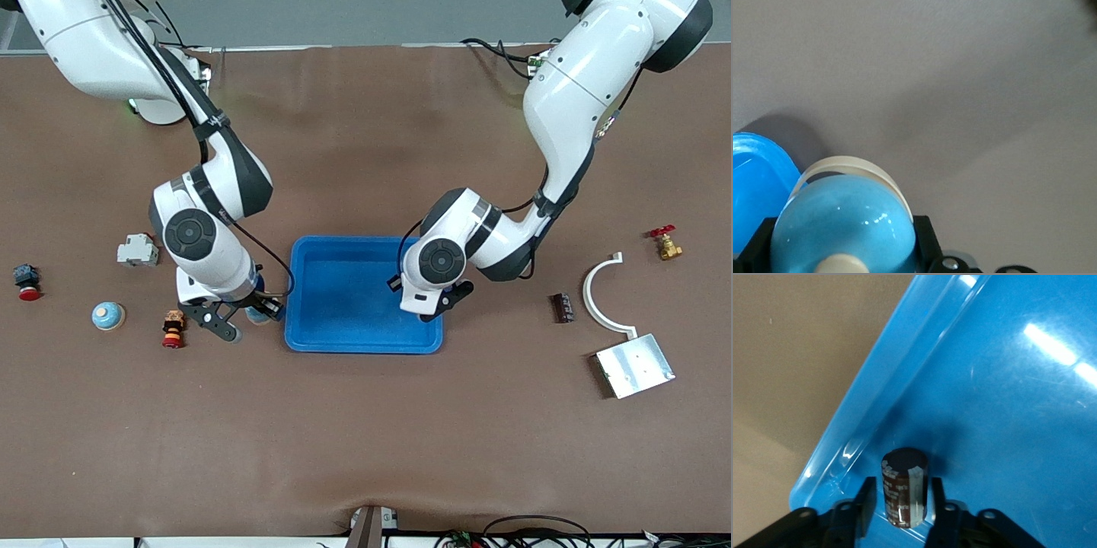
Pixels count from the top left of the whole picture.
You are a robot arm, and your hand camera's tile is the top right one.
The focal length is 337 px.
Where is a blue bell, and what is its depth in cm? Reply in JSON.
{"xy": [842, 250], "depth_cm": 11.3}
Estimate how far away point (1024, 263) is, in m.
0.26
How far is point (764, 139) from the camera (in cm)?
22.0
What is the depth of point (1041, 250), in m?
0.26
